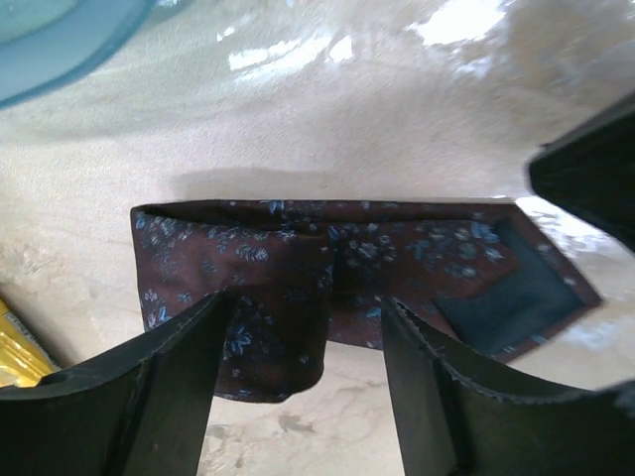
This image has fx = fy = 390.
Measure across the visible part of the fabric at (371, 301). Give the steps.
Physical size ≈ 19.1 cm
Edges: (141, 301), (598, 301)
Size in the image = 598 - 141 = 457 px
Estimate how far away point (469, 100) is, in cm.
14.5
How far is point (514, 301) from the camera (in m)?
0.16
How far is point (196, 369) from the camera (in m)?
0.11
